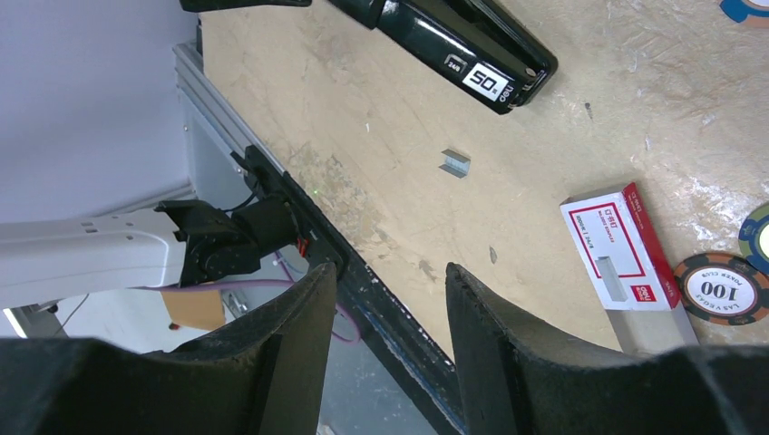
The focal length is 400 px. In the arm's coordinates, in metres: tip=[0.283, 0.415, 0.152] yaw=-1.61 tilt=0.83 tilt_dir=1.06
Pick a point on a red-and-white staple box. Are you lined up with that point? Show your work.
Red-and-white staple box: at (627, 249)
Spot straight below the gripper: (551, 190)
Error right in the image ≈ 0.052 m
Error up in the image ≈ -0.013 m
Image right, in the arm's axes = (cos(yaw), sin(yaw)) = (cos(-1.61), sin(-1.61)) = (-0.039, -0.999)
Image up, in the arm's axes = (-sin(yaw), cos(yaw)) = (0.999, -0.039)
Move = error right × image right + error up × image up = 0.052 × (-0.039, -0.999) + (-0.013) × (0.999, -0.039) = (-0.015, -0.051) m
Target = tip + move = (0.283, 0.415) + (-0.015, -0.051) = (0.268, 0.364) m
Distance to move = √((-0.015)² + (-0.051)²) = 0.053 m
Lined up (within 0.02 m)? 0.053 ≥ 0.02, so no
